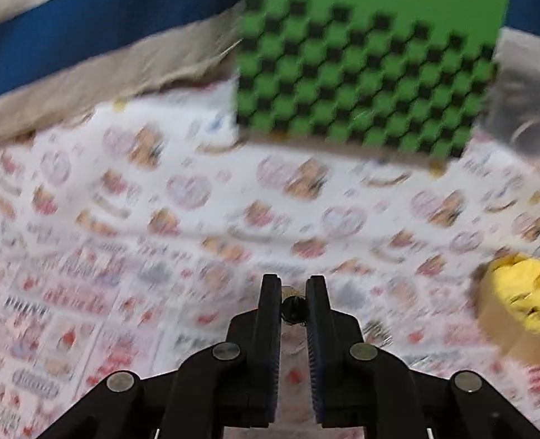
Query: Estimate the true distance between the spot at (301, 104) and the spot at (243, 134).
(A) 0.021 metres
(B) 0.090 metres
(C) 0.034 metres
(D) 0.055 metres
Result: D
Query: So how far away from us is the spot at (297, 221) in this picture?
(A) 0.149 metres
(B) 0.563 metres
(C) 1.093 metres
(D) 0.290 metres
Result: D
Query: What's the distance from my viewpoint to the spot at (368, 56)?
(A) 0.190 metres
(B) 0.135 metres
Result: A
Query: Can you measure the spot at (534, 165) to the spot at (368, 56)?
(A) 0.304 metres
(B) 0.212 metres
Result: B
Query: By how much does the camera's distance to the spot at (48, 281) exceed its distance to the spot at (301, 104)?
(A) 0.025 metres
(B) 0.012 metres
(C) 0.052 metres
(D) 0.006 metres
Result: C
